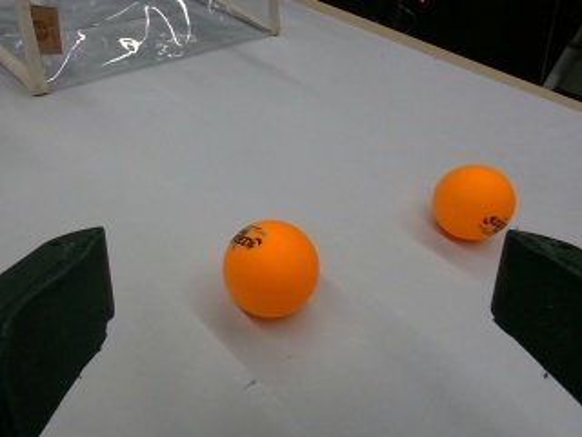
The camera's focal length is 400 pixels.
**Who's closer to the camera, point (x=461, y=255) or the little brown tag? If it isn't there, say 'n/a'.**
point (x=461, y=255)

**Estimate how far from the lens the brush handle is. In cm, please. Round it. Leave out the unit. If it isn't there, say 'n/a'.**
n/a

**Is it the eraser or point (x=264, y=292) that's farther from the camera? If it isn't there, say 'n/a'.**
n/a

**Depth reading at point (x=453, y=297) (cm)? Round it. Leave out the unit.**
19

